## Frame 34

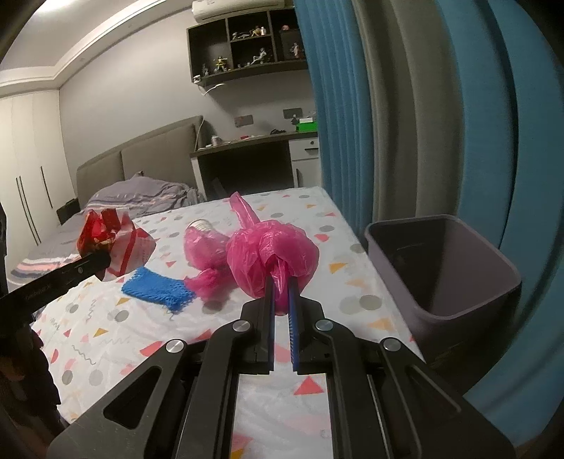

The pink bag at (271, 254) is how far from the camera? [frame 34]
The camera is separated from the pink bag at (271, 254) by 12.7 cm.
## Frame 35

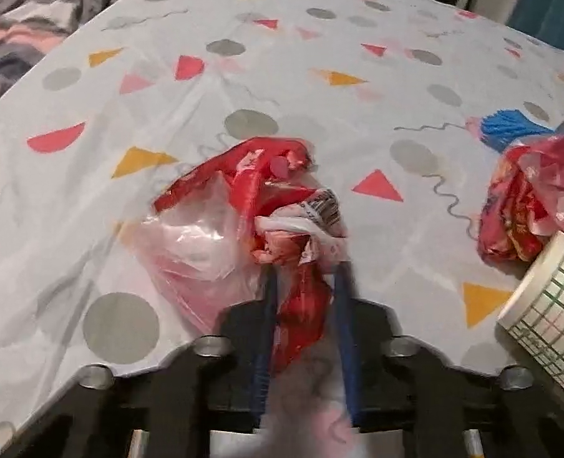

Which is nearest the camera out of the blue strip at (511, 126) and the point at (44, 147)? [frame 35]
The nearer to the camera, of the blue strip at (511, 126) and the point at (44, 147), is the point at (44, 147).
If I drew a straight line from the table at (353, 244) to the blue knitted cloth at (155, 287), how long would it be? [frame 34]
Straight-line distance, the table at (353, 244) to the blue knitted cloth at (155, 287): 38.4 cm.
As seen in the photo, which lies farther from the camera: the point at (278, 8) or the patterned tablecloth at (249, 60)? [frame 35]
Comparing the patterned tablecloth at (249, 60) and the point at (278, 8), the more distant object is the point at (278, 8).
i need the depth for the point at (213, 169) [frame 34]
The point at (213, 169) has a depth from the camera of 169.6 cm.
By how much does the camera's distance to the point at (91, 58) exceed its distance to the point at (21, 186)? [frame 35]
Measured from the camera, the point at (91, 58) sits behind the point at (21, 186) by 8.1 cm.
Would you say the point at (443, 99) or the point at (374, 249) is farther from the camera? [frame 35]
Checking the point at (443, 99) against the point at (374, 249), the farther from the camera turns out to be the point at (443, 99).
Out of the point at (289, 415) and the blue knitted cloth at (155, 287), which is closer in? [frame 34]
Of the point at (289, 415) and the blue knitted cloth at (155, 287), the lower depth value goes to the point at (289, 415).
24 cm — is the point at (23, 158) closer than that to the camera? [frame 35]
Yes
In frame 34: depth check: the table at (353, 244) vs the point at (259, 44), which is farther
Of the table at (353, 244) and the point at (259, 44), the more distant from the viewpoint is the point at (259, 44).
